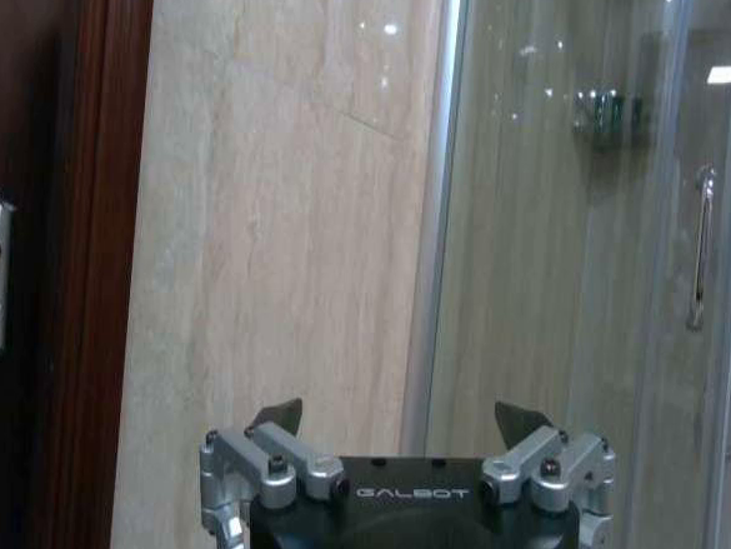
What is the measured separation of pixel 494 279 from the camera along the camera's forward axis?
0.713 metres

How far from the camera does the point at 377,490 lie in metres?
0.130

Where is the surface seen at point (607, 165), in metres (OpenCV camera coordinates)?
(0.359, -0.121, 0.590)

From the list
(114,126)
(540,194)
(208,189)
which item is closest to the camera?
(114,126)

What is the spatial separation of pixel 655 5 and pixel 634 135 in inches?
5.30

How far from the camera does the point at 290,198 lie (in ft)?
1.951

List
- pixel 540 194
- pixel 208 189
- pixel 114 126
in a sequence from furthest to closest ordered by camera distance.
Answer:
pixel 540 194 > pixel 208 189 > pixel 114 126

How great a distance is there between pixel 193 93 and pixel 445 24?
503 millimetres

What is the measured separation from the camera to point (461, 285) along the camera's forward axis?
0.751m

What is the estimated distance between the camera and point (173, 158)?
1.610 feet

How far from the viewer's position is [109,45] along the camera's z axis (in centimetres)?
43.2

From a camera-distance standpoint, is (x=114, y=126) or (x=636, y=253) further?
(x=636, y=253)

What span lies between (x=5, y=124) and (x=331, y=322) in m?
0.434

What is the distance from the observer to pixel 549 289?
638mm

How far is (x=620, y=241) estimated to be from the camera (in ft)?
1.852

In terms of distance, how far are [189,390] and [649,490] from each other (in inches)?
23.59

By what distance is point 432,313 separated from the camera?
0.761 metres

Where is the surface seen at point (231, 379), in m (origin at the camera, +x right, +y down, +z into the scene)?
(-0.181, 0.106, 0.554)

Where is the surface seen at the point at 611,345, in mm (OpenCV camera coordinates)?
(346, 75, 559)

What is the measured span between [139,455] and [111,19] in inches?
14.37

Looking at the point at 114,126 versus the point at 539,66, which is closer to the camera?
the point at 114,126

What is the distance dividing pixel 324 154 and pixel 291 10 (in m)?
0.155
